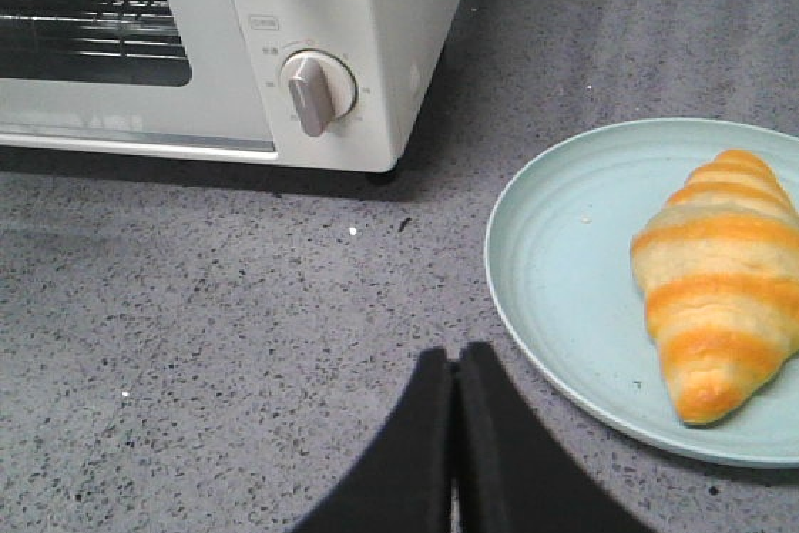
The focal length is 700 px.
Distance from the end of the fingers to the bread, please.
Options: 187 millimetres | 129 millimetres | 272 millimetres | 89 millimetres
187 millimetres
Is the plate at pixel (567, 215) leftward or rightward of the gripper?
Options: left | right
right
Tell me how much farther the gripper must advance to line up with the plate.
Options: 237 millimetres | 380 millimetres
237 millimetres
